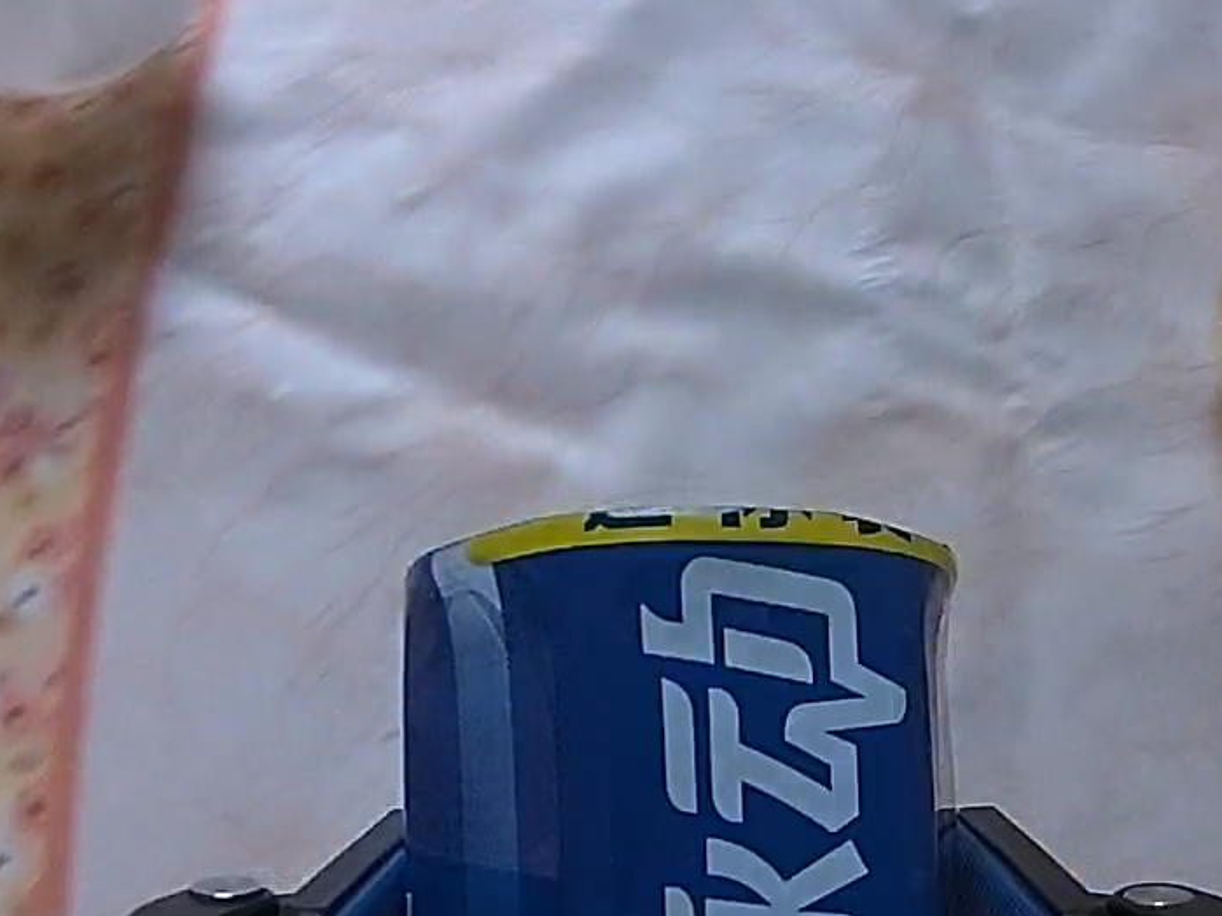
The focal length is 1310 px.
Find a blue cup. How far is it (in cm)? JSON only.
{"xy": [668, 729], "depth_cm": 11.2}
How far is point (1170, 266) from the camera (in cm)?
27.7
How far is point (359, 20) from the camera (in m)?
0.265
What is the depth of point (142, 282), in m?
0.239
